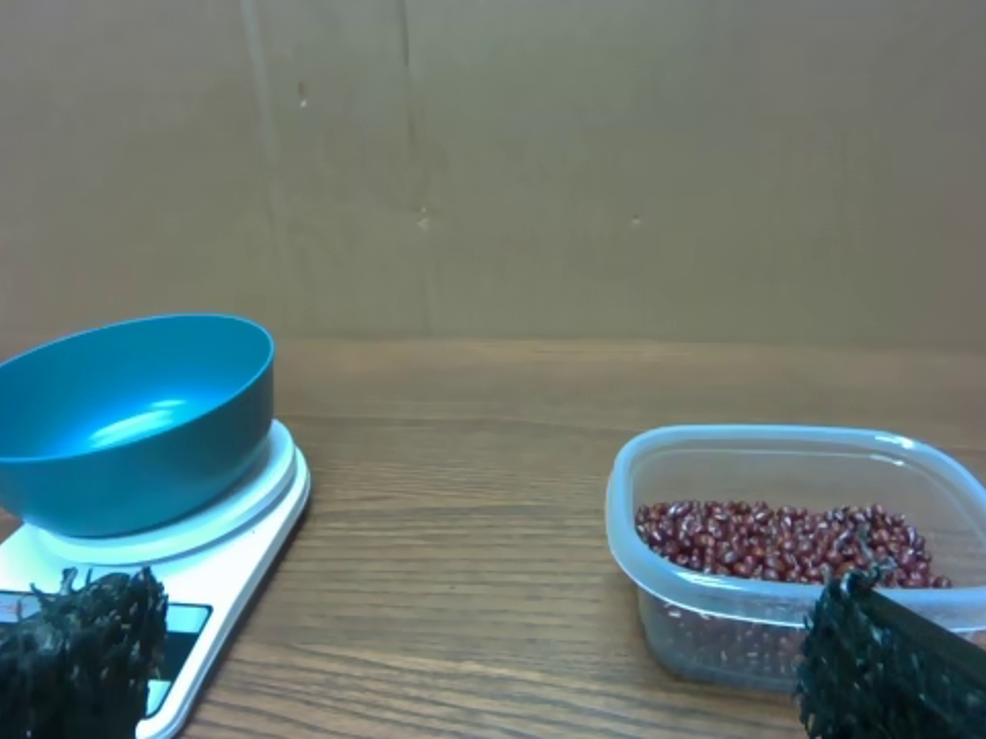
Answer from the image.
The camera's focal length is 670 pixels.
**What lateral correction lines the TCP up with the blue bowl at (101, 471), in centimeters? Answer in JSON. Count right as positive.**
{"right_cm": -18}

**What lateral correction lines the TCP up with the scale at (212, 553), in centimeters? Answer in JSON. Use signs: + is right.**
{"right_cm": -15}

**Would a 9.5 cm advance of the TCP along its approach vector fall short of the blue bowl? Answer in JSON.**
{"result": true}

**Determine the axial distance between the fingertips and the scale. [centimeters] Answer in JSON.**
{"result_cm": 20}

